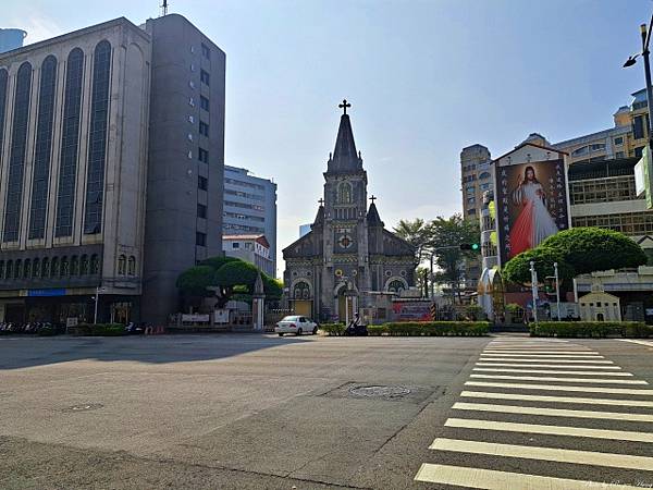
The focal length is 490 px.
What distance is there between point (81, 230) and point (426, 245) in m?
40.6

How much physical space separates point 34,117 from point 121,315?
2133 cm

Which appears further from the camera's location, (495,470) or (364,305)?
(364,305)

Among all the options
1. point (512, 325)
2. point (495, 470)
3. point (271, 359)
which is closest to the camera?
point (495, 470)

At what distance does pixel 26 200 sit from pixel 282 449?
50417mm

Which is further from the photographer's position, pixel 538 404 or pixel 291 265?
pixel 291 265

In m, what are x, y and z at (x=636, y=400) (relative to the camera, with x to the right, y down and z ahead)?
(5.18, 2.59, 8.16)

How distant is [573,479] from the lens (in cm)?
470

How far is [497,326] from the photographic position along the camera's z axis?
3762cm

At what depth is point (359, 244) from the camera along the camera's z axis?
56.0 metres

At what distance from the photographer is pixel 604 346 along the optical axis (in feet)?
58.5

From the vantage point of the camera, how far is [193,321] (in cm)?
4247

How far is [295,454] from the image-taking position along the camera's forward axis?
219 inches

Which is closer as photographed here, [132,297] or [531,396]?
[531,396]

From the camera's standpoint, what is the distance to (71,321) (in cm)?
4400

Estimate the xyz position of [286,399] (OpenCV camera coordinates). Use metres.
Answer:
(-0.72, 2.80, 8.87)

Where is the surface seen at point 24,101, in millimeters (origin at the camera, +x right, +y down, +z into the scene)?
(-30376, -14394, 49125)

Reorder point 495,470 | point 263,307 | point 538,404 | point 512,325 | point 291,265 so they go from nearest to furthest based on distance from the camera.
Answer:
point 495,470 → point 538,404 → point 512,325 → point 263,307 → point 291,265

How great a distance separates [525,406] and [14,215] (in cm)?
5230

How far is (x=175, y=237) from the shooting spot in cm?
4569

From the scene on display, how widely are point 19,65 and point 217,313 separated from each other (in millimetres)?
33688

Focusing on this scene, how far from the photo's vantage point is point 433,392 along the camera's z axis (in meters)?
9.27

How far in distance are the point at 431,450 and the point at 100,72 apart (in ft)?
164
